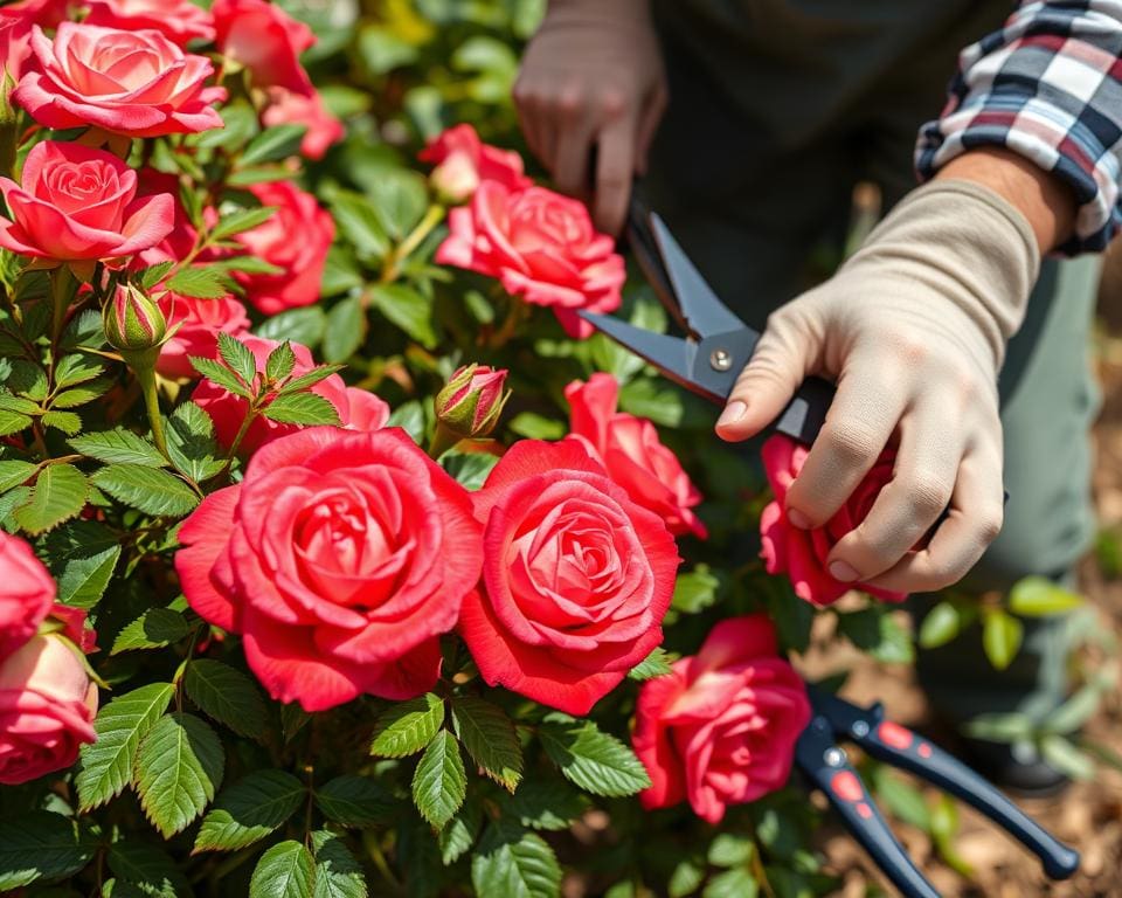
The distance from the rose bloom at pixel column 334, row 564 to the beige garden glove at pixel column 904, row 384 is 24 cm.
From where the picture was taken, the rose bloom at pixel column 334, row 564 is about 52 cm away.
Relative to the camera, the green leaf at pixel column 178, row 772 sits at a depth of 56 cm.
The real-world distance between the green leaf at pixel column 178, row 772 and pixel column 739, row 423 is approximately 25 cm.
